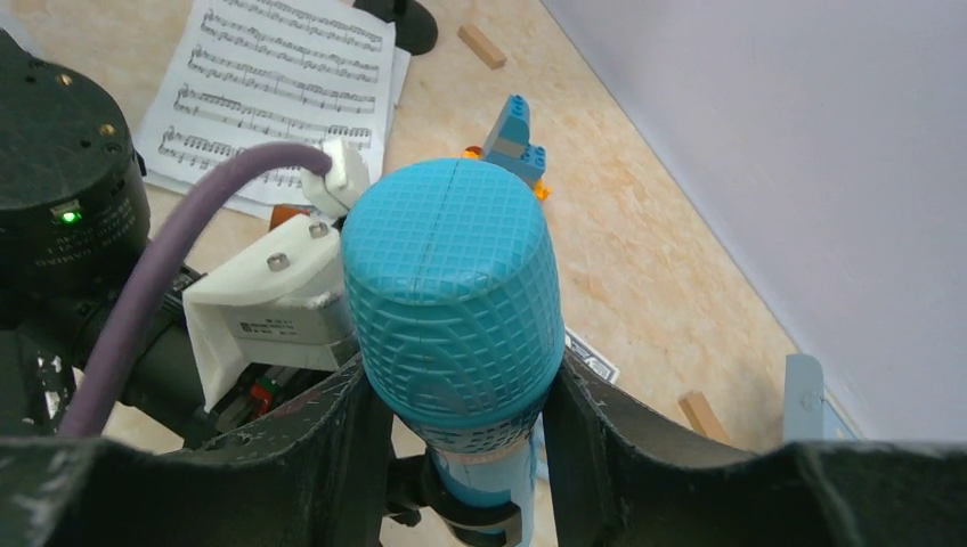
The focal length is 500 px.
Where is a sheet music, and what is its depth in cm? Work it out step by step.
Pixel: (279, 71)
Edges: (159, 92), (392, 92)
Size in the image = 392 - 159 = 233 px
Real size ~ 22.6 cm
Distance = focal length * real size / size in the image = 500 * 22.6 / 233 = 48.5 cm
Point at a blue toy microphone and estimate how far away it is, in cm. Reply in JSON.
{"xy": [448, 251], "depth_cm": 8.2}
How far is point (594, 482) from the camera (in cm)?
8.1
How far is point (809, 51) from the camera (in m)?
0.563
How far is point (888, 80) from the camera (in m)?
0.513
